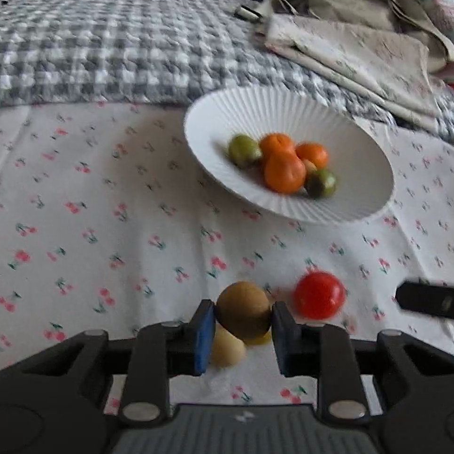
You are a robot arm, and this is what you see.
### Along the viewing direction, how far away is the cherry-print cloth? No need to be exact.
239 mm

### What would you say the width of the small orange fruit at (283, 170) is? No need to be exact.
37 mm

